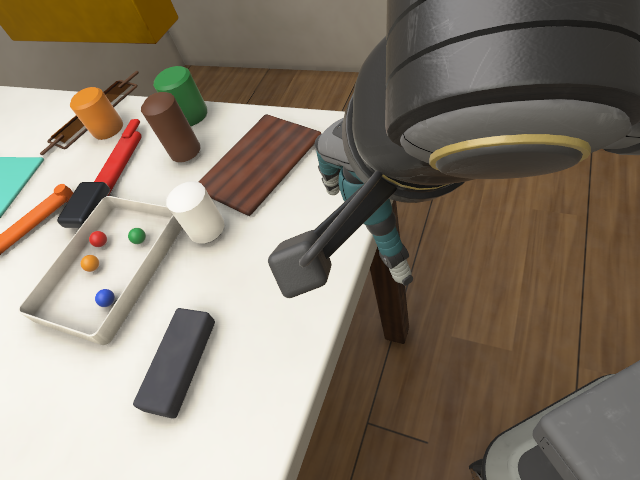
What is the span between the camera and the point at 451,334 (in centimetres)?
129.4

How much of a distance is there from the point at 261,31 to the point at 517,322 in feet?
5.51

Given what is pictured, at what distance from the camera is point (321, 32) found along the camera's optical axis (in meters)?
2.01

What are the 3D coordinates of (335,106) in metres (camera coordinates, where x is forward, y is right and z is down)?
(1.998, 0.068, -0.586)

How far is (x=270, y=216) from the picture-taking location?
2.280ft

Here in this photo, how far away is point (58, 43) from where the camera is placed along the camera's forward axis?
1.78 meters

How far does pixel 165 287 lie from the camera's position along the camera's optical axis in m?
0.66

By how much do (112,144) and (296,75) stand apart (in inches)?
57.91

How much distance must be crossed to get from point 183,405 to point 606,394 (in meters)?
0.51

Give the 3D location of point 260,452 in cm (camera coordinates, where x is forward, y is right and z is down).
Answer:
(49.6, -6.5, 23.2)

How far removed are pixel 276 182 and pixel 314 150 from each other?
0.304 ft

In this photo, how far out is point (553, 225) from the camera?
1434mm

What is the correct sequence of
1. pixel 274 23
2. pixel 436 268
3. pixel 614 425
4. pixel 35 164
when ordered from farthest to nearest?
1. pixel 274 23
2. pixel 436 268
3. pixel 35 164
4. pixel 614 425

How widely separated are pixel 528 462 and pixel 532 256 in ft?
2.26

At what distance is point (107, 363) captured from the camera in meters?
0.60

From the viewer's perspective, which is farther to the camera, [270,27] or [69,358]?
[270,27]

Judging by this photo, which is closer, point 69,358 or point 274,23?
point 69,358

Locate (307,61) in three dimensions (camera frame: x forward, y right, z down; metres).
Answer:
(2.162, -0.059, -0.848)

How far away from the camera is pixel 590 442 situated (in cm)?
52.3

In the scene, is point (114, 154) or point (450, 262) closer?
point (114, 154)

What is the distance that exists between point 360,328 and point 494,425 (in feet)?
1.43

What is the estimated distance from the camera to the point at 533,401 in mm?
1150

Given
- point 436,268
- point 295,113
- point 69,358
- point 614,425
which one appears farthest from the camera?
point 436,268
